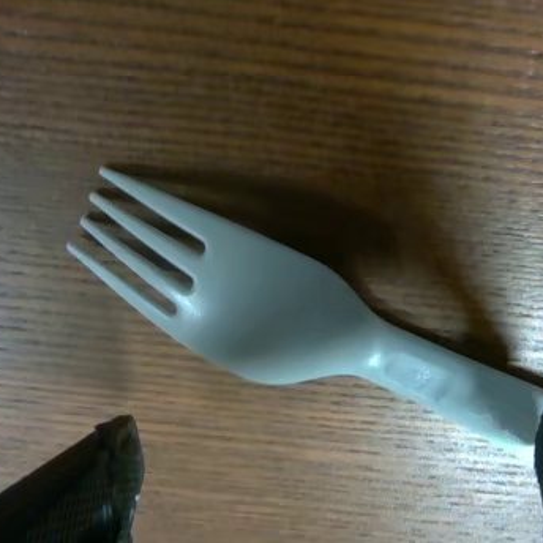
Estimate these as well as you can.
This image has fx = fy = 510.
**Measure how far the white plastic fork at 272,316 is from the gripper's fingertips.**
Around 2.7 cm to the white plastic fork at 272,316.

